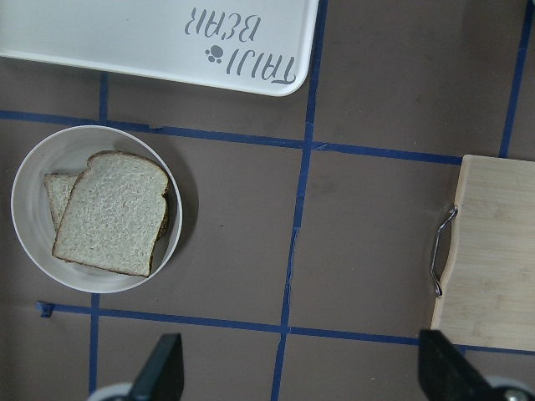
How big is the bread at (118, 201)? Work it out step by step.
Physical size ≈ 13.2 cm
Edges: (98, 267), (133, 154)
Size in the image = √((133 − 98)² + (267 − 154)²) = 118 px
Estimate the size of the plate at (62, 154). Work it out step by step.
Physical size ≈ 19.6 cm
Edges: (11, 209), (181, 209)
Size in the image = 181 − 11 = 170 px
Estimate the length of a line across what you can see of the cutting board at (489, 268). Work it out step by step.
Physical size ≈ 23.4 cm
Edges: (482, 345), (500, 159)
Size in the image = √((500 − 482)² + (345 − 159)²) = 187 px
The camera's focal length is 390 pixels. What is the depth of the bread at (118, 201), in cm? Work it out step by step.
Distance from the camera = focal length × physical size / size in the image = 390 × 13.2 / 118 = 43.6 cm
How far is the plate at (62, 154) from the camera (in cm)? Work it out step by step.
Distance from the camera = focal length × physical size / size in the image = 390 × 19.6 / 170 = 45.0 cm
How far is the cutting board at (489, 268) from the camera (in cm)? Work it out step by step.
Distance from the camera = focal length × physical size / size in the image = 390 × 23.4 / 187 = 48.8 cm
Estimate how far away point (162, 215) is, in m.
0.438
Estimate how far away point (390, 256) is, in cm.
48.6
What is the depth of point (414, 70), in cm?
45.0
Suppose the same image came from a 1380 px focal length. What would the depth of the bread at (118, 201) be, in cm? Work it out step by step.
Distance from the camera = focal length × physical size / size in the image = 1380 × 13.2 / 118 = 154.4 cm
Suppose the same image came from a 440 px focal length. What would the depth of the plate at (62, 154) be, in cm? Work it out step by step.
Distance from the camera = focal length × physical size / size in the image = 440 × 19.6 / 170 = 50.7 cm
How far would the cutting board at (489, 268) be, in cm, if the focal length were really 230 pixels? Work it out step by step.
Distance from the camera = focal length × physical size / size in the image = 230 × 23.4 / 187 = 28.8 cm
